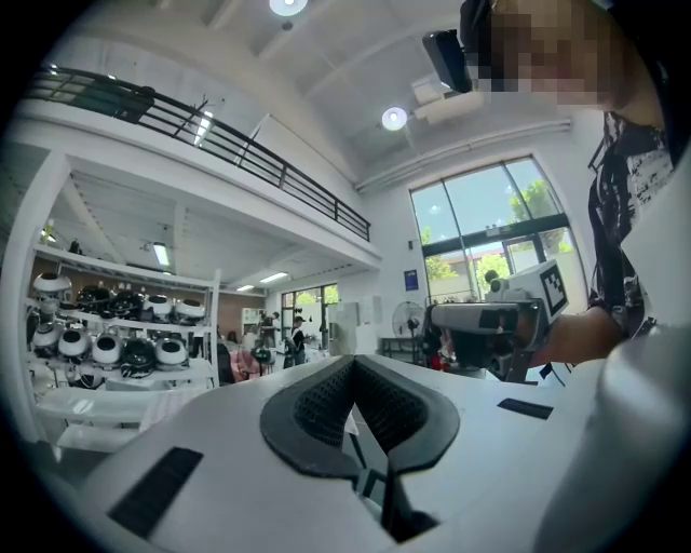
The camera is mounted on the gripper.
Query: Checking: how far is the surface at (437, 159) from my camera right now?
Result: about 3432 mm
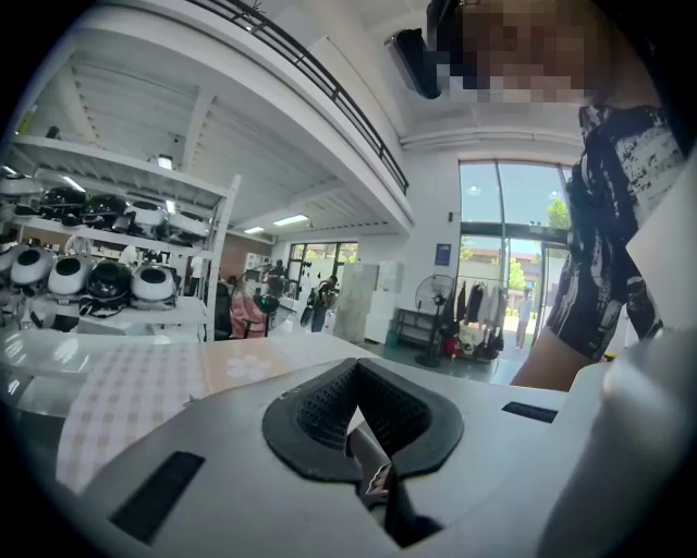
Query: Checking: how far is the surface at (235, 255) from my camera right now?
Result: about 5076 mm
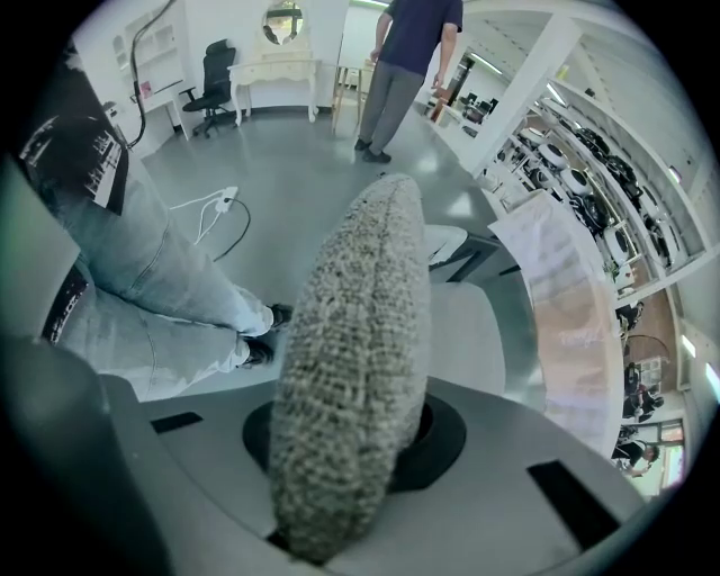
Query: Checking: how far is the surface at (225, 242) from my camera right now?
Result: about 865 mm
